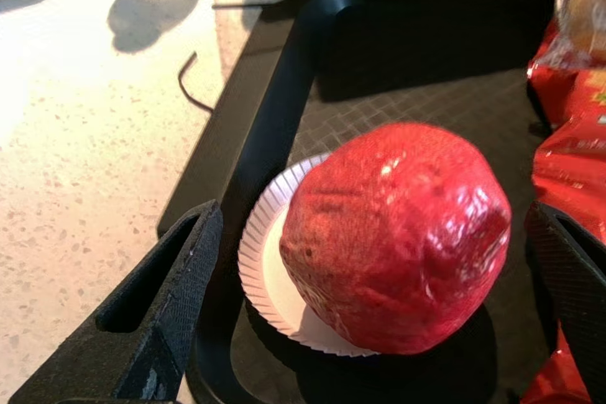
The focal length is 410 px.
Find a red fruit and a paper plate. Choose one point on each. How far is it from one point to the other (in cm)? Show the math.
Red fruit: pixel (394, 240), depth ≈ 10.5 cm
Paper plate: pixel (270, 289), depth ≈ 16.9 cm
Gap in the image plane ≈ 4.9 cm
Depth gap = 16.9 - 10.5 = 6.4 cm
Distance = sqrt(gap in the image plane^2 + depth gap^2) = sqrt(4.9^2 + 6.4^2) = 8.1 cm
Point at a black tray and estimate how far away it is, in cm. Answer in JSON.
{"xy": [378, 63], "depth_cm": 25.0}
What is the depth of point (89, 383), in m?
0.064
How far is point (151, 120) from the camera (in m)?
0.253
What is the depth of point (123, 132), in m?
0.249
